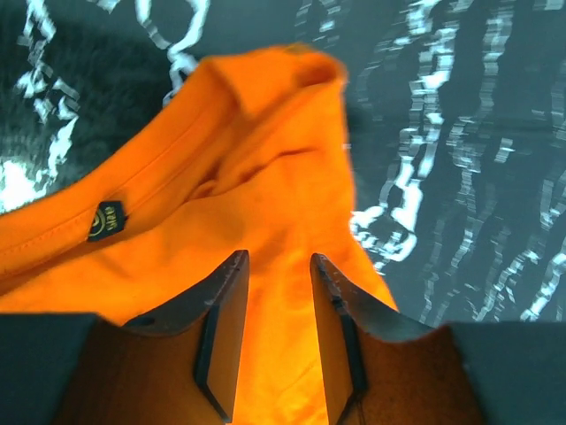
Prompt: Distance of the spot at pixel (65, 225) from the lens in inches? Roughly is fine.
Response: 5 in

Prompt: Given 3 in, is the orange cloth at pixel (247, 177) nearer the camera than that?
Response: No

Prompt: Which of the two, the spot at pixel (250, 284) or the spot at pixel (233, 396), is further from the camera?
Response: The spot at pixel (250, 284)

